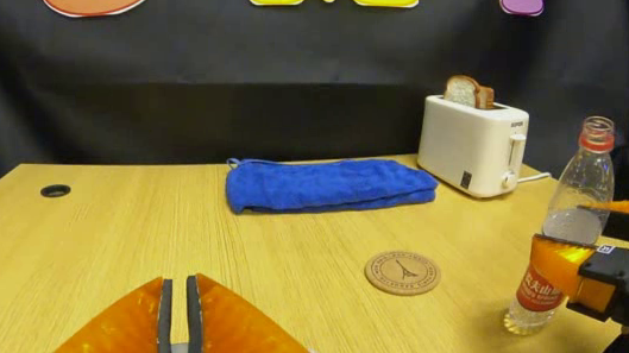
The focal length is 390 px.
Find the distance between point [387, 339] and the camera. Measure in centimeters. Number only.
32.8
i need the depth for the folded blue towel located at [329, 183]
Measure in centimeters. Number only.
61.1
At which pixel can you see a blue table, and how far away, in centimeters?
Not visible.
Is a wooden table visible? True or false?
True.
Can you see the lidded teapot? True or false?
False.
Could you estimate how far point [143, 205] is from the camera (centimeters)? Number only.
53.8
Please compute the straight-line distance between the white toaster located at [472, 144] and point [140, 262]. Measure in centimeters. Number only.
54.6
